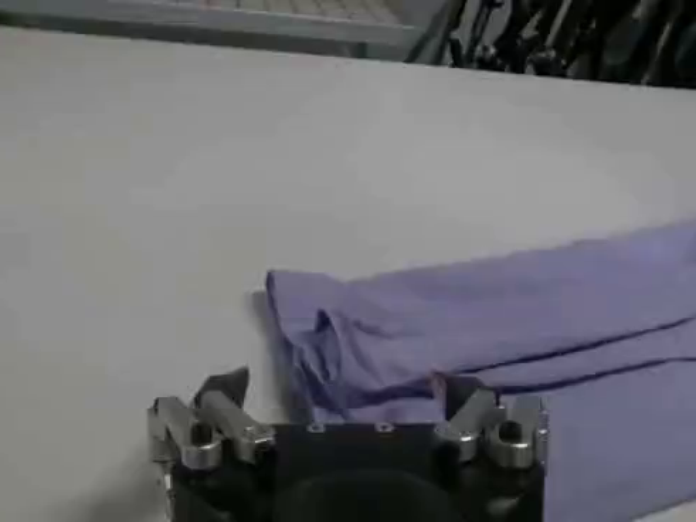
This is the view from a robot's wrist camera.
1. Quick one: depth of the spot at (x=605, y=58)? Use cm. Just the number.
151.9
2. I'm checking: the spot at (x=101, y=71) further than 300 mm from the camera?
yes
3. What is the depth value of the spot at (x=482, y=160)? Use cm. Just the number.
48.4
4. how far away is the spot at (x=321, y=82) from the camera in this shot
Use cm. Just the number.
54.8
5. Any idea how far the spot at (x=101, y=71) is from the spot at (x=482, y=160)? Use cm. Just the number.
40.4
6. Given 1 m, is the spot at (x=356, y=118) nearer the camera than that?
yes
